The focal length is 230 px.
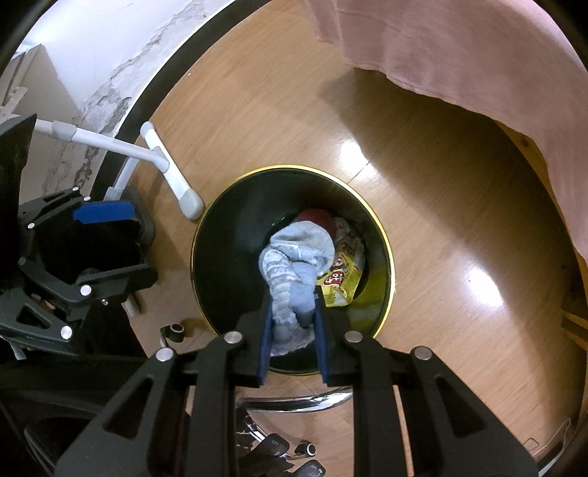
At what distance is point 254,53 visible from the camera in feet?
1.791

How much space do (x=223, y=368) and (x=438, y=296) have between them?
0.489 metres

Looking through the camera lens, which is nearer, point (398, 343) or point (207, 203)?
point (398, 343)

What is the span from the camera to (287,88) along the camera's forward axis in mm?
513

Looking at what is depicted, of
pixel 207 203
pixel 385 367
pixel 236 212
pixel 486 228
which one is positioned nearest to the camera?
pixel 385 367

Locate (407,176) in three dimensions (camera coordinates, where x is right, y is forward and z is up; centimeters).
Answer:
(24.0, 43.1, 13.9)

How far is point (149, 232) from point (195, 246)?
499 millimetres

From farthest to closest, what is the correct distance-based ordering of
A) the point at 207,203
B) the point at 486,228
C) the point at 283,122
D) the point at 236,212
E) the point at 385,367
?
the point at 207,203 → the point at 283,122 → the point at 486,228 → the point at 236,212 → the point at 385,367

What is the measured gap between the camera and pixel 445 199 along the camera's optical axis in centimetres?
40.4

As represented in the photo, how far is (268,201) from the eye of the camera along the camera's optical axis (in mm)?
360

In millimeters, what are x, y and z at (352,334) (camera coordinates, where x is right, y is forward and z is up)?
(23, 82, -37)

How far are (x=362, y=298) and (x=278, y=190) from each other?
235 mm

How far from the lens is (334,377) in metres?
0.068

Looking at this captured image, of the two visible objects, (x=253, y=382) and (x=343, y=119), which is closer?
(x=253, y=382)

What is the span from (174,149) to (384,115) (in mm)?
644

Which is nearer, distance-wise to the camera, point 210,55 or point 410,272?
point 410,272

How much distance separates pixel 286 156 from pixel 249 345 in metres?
0.498

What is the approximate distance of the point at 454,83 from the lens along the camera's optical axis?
161 millimetres

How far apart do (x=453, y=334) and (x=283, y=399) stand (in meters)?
0.406

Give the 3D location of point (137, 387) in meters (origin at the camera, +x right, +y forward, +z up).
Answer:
(-0.050, 0.048, -0.047)

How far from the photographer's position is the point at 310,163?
49.7 centimetres

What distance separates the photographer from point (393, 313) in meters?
0.444

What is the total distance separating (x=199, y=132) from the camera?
602 mm

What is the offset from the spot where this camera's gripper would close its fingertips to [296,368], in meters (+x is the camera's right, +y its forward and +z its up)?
(0.001, 0.119, -0.120)

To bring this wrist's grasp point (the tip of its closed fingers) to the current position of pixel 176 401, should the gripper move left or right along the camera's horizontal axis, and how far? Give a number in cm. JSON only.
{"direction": "left", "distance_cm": 4.1}

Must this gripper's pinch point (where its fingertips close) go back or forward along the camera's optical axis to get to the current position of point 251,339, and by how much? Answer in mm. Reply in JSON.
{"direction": "back", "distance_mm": 46}

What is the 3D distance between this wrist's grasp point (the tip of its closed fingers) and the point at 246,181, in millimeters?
186
